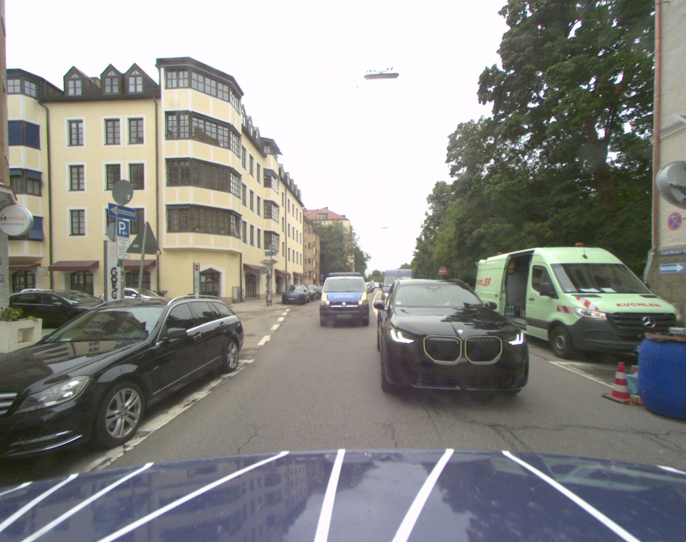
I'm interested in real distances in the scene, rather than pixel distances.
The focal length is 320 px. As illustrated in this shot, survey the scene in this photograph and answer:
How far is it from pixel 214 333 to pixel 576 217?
77.4ft

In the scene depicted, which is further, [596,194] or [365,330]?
[596,194]

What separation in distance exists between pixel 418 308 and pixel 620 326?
12.1ft

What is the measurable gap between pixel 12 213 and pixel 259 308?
1522cm

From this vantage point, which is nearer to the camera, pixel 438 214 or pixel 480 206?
pixel 480 206

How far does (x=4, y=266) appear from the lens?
8.35 metres

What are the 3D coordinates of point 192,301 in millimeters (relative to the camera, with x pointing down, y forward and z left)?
(1915, 20003, 9420)

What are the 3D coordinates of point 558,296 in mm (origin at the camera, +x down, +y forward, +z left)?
(559, 6939, -4680)

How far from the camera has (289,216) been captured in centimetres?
4429

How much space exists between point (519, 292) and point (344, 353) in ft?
19.3

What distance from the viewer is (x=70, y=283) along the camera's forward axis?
76.4 feet

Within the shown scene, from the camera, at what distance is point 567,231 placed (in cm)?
2051

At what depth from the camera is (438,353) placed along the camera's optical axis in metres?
3.90

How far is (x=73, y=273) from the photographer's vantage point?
2334 cm

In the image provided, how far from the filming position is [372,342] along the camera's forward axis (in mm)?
9307

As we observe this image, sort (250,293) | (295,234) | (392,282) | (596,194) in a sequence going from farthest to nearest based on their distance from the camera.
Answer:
(295,234) → (250,293) → (596,194) → (392,282)

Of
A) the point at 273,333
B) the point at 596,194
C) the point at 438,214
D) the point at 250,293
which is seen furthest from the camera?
the point at 438,214

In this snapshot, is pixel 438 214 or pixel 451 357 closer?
pixel 451 357

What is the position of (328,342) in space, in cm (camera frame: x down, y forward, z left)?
(213, 942, 43)

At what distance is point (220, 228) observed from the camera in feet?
76.8

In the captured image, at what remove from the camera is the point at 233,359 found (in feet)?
19.4

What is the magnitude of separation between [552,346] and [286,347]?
21.4 ft

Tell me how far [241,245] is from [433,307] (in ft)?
70.9
